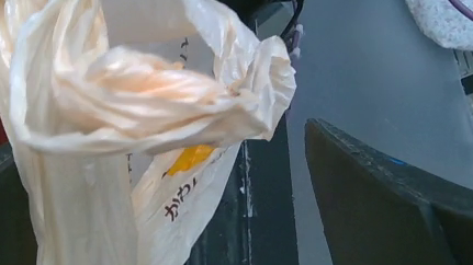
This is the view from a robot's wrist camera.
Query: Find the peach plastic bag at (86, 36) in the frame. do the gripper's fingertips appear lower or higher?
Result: lower
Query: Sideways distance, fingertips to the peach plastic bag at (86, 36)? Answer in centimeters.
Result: left 2.3
